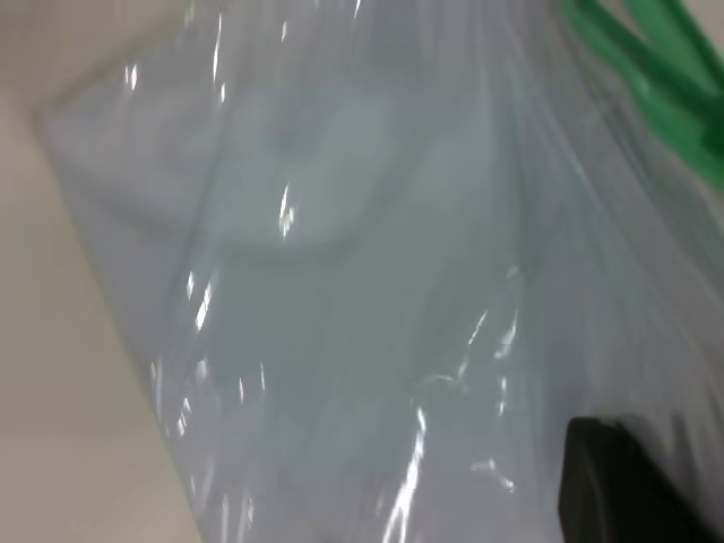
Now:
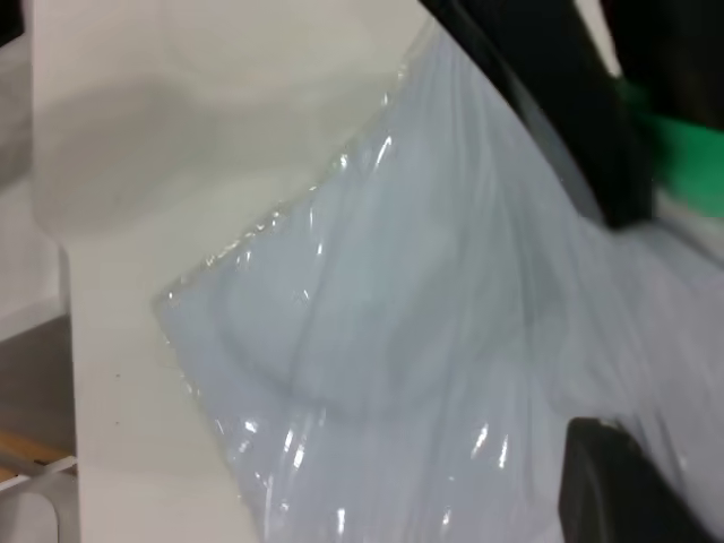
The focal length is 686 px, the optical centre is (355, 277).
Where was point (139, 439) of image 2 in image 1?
[49, 397]
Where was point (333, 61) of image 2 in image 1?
out of view
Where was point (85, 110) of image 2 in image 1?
out of view
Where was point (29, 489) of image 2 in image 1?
out of view
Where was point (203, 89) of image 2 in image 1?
out of view
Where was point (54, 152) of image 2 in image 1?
out of view
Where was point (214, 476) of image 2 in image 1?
[143, 429]
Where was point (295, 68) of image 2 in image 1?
out of view
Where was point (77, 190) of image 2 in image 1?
out of view
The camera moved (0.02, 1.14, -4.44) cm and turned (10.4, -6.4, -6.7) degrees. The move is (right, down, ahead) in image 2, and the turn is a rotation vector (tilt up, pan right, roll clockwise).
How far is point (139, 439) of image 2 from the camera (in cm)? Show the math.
In image 1: (49, 397)
Lens distortion: small
Without the rotation = (49, 397) rotated by (-10.4, 6.4, 6.7) degrees = (107, 489)
Shift in y = 489 − 439 = 50 px
Pixels from centre = 489 − 277 = 212 px
Depth = (focal length × move down − pixels from centre × move ahead) ÷ shift = (686 × 1.14 − 212 × (-4.44)) ÷ 50 = (782.04 − (-941.28)) ÷ 50 = 1723.32 ÷ 50 = 34.5 cm
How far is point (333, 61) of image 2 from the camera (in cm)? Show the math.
In image 1: out of view, so can't triangulate
Depth by eye ≈ 41.1 cm
